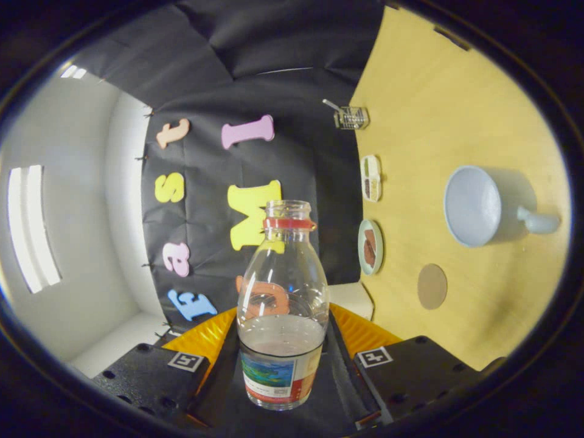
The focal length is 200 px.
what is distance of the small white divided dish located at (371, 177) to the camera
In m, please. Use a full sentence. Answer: By my estimate, the small white divided dish located at (371, 177) is 0.591 meters from the camera.
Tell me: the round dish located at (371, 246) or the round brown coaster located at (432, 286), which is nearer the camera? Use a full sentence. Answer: In the depth comparison of the round dish located at (371, 246) and the round brown coaster located at (432, 286), the closer one is the round brown coaster.
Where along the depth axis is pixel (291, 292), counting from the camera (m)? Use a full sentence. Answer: Looking through the camera, pixel (291, 292) is about 0.098 meters away.
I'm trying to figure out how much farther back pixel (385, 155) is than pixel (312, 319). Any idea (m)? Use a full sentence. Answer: The range offset of pixel (385, 155) beyond pixel (312, 319) is 0.389 meters.
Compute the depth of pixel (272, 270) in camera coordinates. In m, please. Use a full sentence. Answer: Pixel (272, 270) lies at roughly 0.103 meters from the camera.
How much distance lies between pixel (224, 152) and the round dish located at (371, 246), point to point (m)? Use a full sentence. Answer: The direct distance between pixel (224, 152) and the round dish located at (371, 246) works out to 0.831 meters.
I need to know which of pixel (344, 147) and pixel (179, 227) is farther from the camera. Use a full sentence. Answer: Of the pair pixel (344, 147) and pixel (179, 227), the one farther out is pixel (179, 227).
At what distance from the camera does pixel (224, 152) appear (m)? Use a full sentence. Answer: Pixel (224, 152) is at a depth of 0.918 meters.
